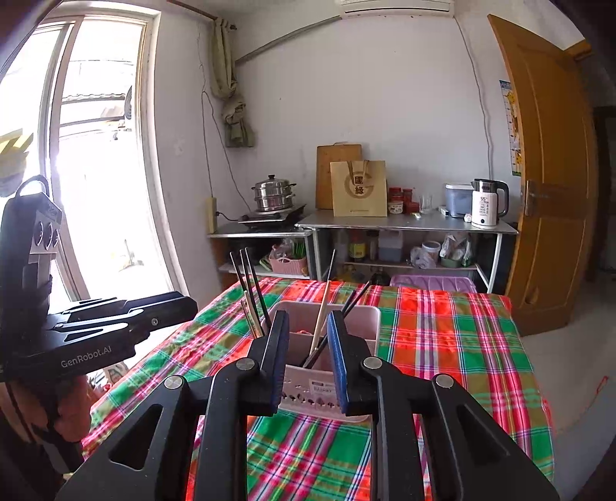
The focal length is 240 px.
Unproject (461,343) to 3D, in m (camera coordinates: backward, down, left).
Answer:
(-0.363, 0.163, -0.296)

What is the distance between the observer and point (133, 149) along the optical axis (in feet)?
3.441

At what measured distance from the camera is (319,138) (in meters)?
1.479

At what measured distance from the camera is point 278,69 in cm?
133.9

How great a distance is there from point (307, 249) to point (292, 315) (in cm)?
96.0

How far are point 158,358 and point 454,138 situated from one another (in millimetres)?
1753

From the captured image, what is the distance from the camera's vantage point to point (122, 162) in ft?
4.956

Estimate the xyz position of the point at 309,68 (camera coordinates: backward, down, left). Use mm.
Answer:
(-1280, -1350, -21)

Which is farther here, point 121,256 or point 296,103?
point 121,256

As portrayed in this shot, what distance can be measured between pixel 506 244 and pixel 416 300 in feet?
2.936

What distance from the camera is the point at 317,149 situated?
1.493 metres

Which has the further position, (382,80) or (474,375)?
(382,80)

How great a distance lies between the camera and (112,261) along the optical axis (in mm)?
2838

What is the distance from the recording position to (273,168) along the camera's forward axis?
5.471ft

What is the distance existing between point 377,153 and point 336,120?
0.354m

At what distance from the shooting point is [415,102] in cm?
115.2
